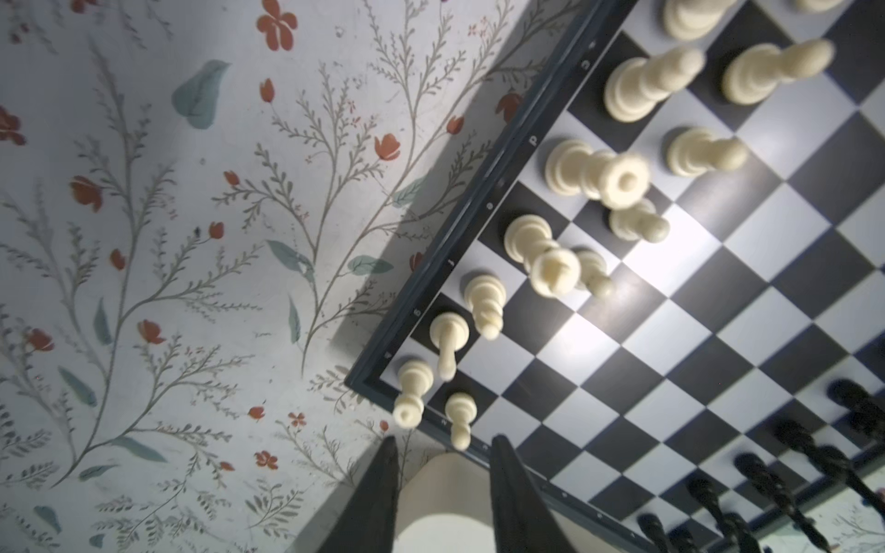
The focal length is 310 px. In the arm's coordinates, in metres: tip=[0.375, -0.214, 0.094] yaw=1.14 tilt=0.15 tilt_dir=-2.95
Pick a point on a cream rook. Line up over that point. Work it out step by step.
Cream rook: pixel (411, 392)
Going straight down, the gripper lands at: (450, 347)
Error right in the image: about -0.017 m
Error up in the image: about -0.013 m
Image right, in the arm's axes = (cos(yaw), sin(yaw)) = (cos(1.14), sin(1.14)) = (0.418, 0.909)
Image up, in the arm's axes = (-sin(yaw), cos(yaw)) = (-0.909, 0.418)
Move = error right * image right + error up * image up = -0.017 * (0.418, 0.909) + (-0.013) * (-0.909, 0.418) = (0.005, -0.021) m
Target = tip + move = (0.375, -0.214) + (0.005, -0.021) = (0.380, -0.235) m
Distance to move = sqrt(0.005^2 + (-0.021)^2) = 0.022 m
Already lined up (within 0.02 m)? 0.022 >= 0.02, so no
